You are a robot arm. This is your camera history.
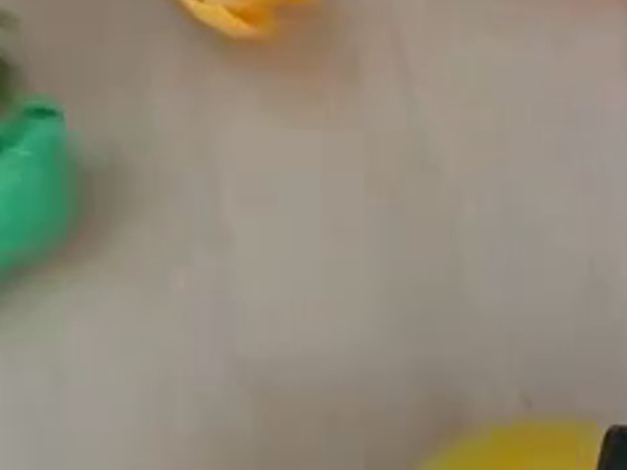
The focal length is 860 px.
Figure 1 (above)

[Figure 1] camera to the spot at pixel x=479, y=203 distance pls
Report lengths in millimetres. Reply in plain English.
It's about 195 mm away.
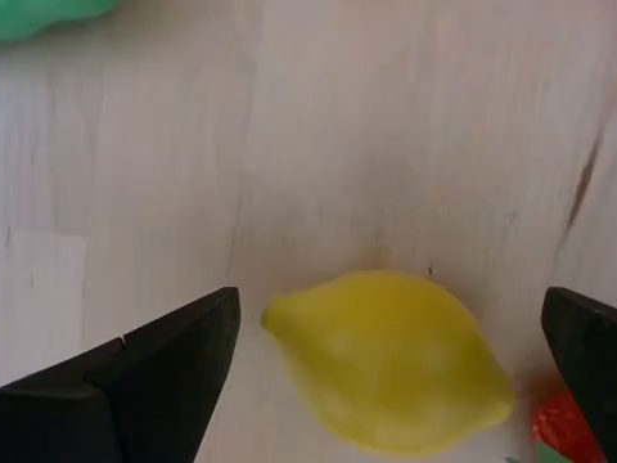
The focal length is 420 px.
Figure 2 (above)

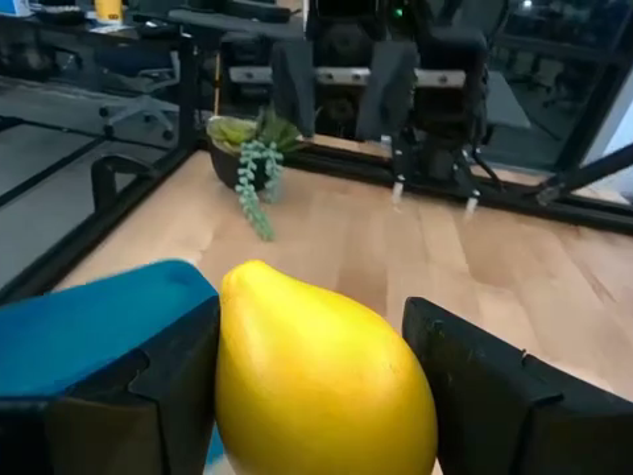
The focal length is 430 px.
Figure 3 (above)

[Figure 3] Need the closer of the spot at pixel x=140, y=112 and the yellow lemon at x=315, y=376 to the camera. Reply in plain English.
Going with the yellow lemon at x=315, y=376.
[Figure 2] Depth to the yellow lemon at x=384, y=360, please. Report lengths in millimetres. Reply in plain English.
It's roughly 90 mm from the lens.
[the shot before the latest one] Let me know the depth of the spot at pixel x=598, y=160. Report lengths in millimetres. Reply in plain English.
Roughly 107 mm.
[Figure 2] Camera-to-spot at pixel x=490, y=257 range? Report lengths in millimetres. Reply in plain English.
Roughly 113 mm from the viewpoint.
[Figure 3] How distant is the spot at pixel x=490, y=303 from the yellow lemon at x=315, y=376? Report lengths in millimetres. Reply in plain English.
Somewhere around 418 mm.
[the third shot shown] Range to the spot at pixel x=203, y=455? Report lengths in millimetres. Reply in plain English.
Around 82 mm.
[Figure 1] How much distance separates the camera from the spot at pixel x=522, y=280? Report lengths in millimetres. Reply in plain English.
Around 191 mm.
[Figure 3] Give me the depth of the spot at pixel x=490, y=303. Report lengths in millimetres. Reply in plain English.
Roughly 439 mm.
